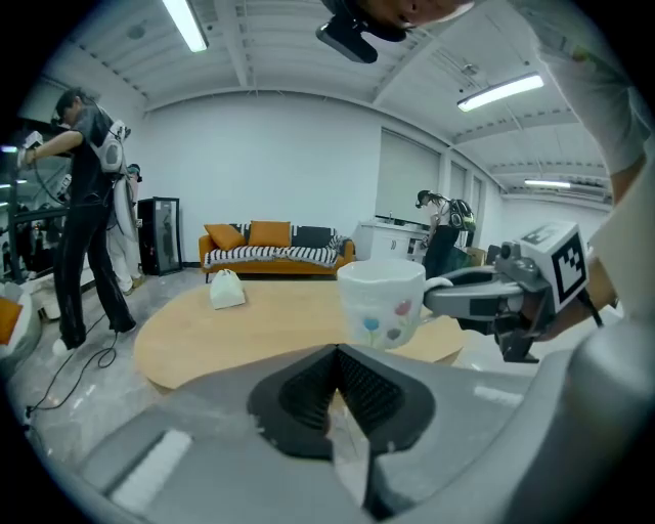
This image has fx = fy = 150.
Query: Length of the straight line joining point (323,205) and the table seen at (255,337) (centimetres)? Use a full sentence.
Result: The straight-line distance between point (323,205) and the table seen at (255,337) is 210 centimetres.
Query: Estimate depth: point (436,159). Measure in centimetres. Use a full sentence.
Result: Point (436,159) sits 243 centimetres from the camera.
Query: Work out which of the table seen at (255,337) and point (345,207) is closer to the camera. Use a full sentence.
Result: Between the table seen at (255,337) and point (345,207), the one closer to the camera is the table seen at (255,337).
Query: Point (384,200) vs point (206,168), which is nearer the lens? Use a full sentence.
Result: In this photo, of point (384,200) and point (206,168), the one closer to the camera is point (206,168).
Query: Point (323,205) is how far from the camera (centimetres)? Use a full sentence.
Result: The depth of point (323,205) is 212 centimetres.
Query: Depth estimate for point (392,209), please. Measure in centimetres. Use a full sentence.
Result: From where the picture was taken, point (392,209) is about 252 centimetres away.
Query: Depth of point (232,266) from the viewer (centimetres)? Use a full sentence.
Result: Looking through the camera, point (232,266) is about 145 centimetres away.
